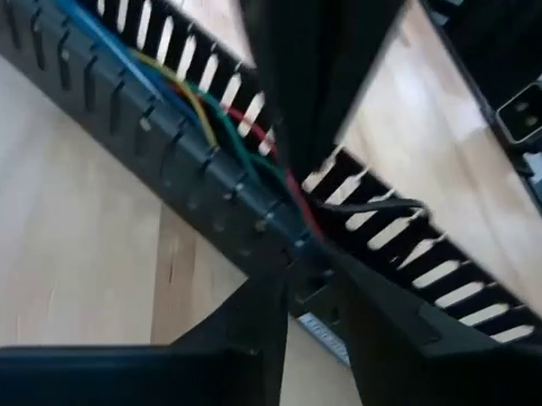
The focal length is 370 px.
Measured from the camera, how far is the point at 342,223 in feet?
0.51

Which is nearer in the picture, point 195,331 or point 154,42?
point 195,331

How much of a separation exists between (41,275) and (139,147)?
2.35 inches

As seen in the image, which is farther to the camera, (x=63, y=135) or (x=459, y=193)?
(x=459, y=193)

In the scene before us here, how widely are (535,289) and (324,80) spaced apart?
24.8 centimetres

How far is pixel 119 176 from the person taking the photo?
0.531ft

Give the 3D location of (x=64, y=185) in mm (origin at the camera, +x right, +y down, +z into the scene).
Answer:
(-84, -7, 150)

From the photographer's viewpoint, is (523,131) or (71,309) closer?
(71,309)

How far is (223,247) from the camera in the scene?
0.520 ft

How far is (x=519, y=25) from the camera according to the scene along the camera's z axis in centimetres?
120.5

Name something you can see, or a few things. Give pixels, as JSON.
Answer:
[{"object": "cables", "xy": [188, 107]}]

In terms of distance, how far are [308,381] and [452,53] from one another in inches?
16.73

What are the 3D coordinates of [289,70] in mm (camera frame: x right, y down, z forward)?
(4, -30, 82)

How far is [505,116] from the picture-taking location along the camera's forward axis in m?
0.34

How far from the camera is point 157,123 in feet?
0.45

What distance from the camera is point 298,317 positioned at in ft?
0.51

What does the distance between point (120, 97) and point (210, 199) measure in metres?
0.05

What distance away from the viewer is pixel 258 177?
0.14m
